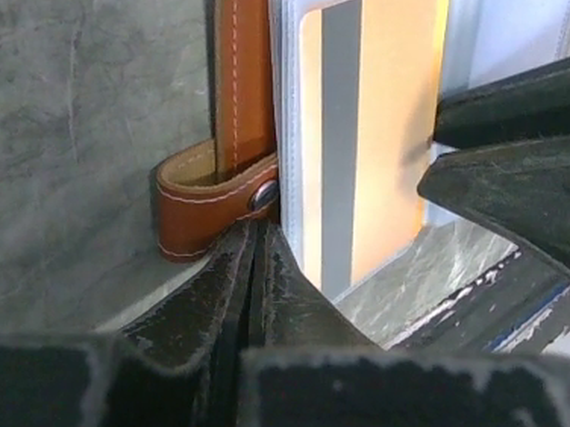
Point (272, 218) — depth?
about 14.7 centimeters
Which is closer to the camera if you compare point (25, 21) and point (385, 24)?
point (25, 21)
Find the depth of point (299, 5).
about 11.7 centimeters
